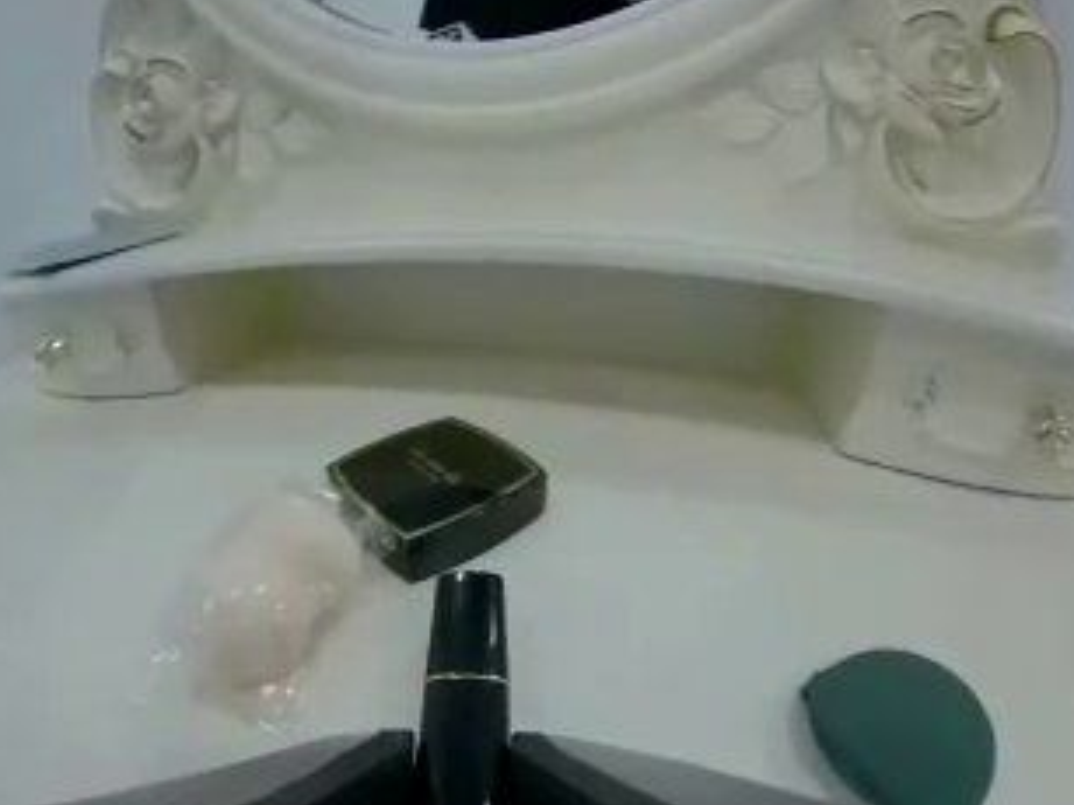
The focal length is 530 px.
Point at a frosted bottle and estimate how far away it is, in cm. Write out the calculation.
Pixel: (467, 663)
Edges: (421, 715), (509, 715)
Apparent size = 509 - 421 = 88 px
Real size ≈ 2.0 cm
Depth = focal length * real size / apparent size = 530 * 2.0 / 88 = 12.0 cm
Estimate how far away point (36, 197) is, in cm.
41.8
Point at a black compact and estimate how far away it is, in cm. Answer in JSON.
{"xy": [439, 495], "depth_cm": 18.4}
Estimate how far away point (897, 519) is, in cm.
18.7
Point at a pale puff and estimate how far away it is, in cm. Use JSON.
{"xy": [267, 600], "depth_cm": 13.3}
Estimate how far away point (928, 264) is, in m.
0.210
